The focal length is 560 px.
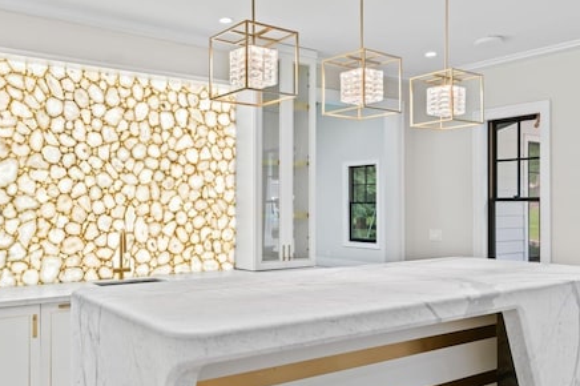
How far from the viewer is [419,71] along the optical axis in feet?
19.5

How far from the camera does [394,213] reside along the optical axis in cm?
617

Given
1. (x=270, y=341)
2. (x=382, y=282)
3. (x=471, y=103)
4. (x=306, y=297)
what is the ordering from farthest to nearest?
(x=471, y=103) > (x=382, y=282) > (x=306, y=297) > (x=270, y=341)

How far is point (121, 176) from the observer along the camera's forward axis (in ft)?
14.0

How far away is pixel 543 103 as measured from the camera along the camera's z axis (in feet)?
17.3

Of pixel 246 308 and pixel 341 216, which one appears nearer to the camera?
pixel 246 308

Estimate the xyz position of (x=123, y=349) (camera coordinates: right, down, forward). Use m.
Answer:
(-0.50, 0.47, 1.62)

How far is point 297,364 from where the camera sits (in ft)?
6.34

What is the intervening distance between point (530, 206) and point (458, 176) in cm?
74

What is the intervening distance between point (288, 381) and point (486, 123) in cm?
455

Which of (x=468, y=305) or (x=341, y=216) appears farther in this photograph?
(x=341, y=216)

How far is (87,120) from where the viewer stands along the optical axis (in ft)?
13.5

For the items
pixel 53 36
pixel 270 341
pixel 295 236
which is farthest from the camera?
pixel 295 236

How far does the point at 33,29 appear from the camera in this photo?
372 cm

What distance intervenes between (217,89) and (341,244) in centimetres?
393

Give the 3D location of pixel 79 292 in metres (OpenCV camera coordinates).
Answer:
(-0.77, 0.36, 1.98)

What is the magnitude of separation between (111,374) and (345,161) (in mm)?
6558

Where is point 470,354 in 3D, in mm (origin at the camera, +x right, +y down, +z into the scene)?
(794, 719, 2547)

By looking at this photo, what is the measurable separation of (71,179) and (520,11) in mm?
3437

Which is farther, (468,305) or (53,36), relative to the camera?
(53,36)

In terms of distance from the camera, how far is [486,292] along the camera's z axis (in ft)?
7.09

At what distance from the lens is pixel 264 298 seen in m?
1.92

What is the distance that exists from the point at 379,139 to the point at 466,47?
255cm
